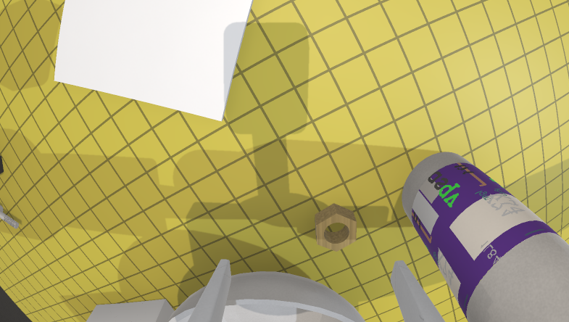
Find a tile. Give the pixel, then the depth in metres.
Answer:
(154, 46), 0.118 metres

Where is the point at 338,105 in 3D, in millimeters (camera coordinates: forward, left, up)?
(129, -24, 24)

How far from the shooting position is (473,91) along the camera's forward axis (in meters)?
0.12

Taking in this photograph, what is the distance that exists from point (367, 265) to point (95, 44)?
0.18 meters

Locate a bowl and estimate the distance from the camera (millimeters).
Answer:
(277, 316), 171 millimeters

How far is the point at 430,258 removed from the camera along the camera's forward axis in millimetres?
159

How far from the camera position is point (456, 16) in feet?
0.37

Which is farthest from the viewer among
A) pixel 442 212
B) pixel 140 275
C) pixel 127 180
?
pixel 140 275

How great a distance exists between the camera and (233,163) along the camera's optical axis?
0.14m

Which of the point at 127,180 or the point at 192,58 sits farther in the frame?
the point at 127,180

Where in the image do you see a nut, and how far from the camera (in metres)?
(339, 236), 0.148 metres

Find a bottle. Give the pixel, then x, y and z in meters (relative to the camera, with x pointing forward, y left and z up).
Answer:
[497, 254], at (0.071, -0.063, -0.027)

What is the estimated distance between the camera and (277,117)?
0.433 ft

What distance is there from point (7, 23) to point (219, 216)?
172 millimetres

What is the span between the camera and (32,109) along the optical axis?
0.13 metres

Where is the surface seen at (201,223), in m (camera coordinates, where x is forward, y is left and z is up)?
(0.152, 0.043, -0.033)

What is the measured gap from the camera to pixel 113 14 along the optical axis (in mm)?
112

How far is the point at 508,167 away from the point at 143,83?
0.19 m

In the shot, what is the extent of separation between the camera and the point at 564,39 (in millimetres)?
110

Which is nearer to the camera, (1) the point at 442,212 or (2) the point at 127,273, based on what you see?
(1) the point at 442,212

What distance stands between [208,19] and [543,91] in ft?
0.57
